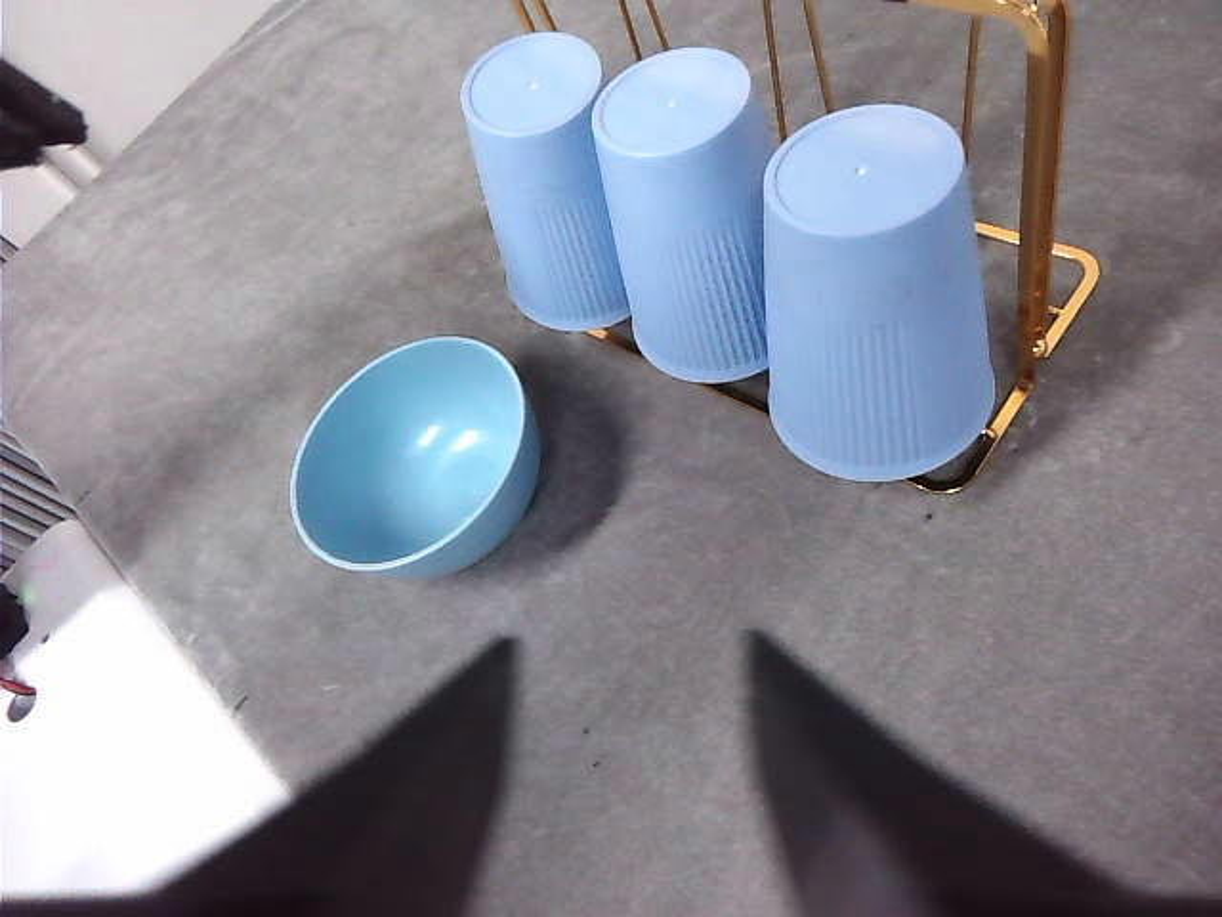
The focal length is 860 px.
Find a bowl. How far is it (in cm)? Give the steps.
Pixel: (413, 478)
Endpoints: (296, 456), (539, 456)
Apparent size = 539 - 296 = 243 px
True size ≈ 11.8 cm
Depth = focal length · true size / apparent size = 860 · 11.8 / 243 = 41.8 cm
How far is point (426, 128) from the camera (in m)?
0.618
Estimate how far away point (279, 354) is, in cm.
55.1
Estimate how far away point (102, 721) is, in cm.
45.1
